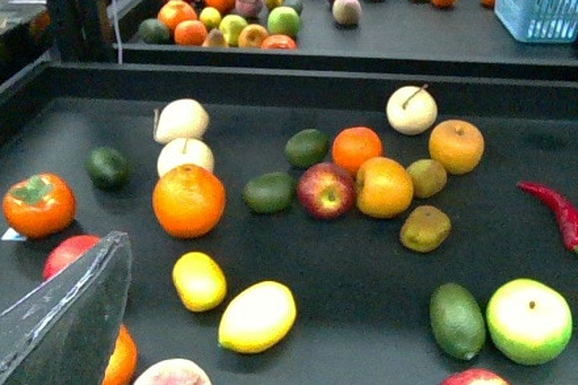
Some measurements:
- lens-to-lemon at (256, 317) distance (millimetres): 552
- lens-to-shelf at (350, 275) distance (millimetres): 674
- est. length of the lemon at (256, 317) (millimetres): 93
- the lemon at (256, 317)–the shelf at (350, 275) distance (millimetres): 163
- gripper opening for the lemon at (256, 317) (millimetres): 66
